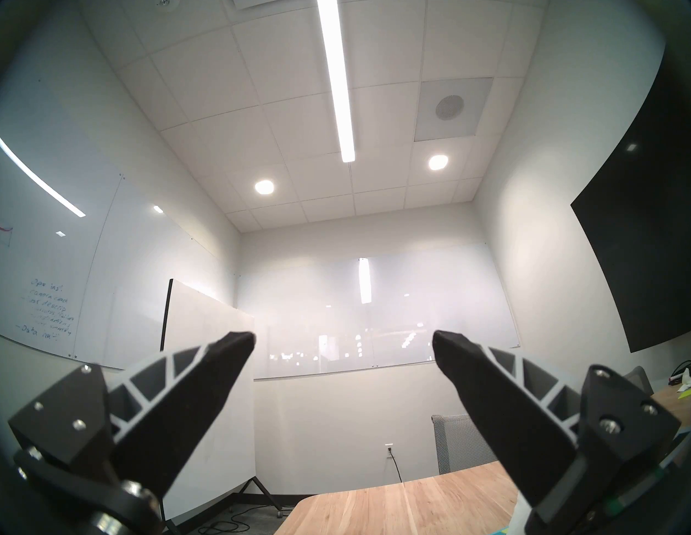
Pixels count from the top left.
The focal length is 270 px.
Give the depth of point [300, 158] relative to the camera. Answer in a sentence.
That's 8.1 ft.
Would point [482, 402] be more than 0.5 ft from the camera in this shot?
no
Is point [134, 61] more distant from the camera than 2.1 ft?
yes
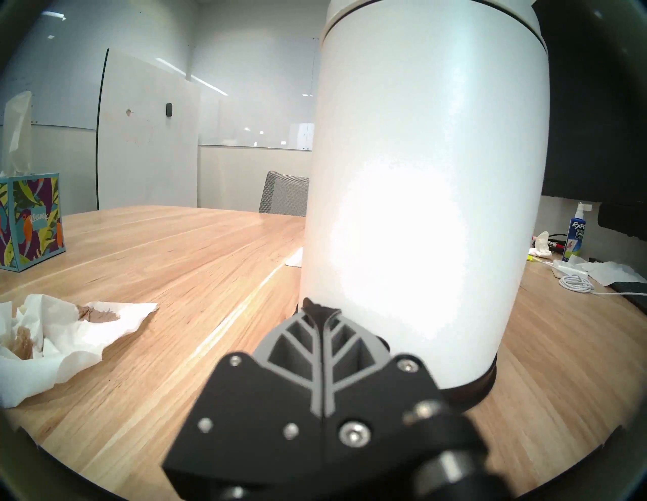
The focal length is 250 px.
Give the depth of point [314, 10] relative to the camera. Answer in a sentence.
That's 7.5 ft.
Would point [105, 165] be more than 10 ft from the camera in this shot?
no
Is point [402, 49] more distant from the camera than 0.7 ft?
no
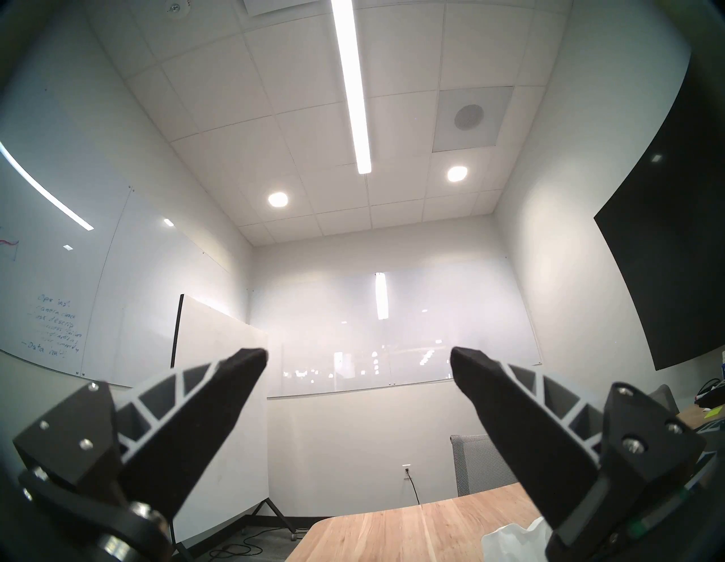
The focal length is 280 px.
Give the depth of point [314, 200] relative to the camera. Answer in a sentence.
That's 9.3 ft.
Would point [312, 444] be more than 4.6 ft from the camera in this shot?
yes
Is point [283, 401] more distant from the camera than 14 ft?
no
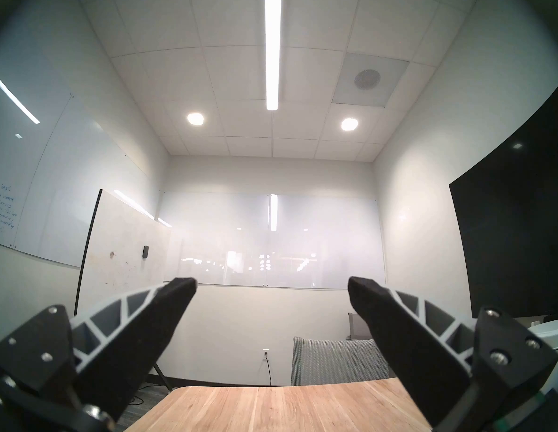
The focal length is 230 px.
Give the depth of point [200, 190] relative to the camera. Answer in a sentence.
That's 10.3 ft.
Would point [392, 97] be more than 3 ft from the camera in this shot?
yes
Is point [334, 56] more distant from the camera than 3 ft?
yes
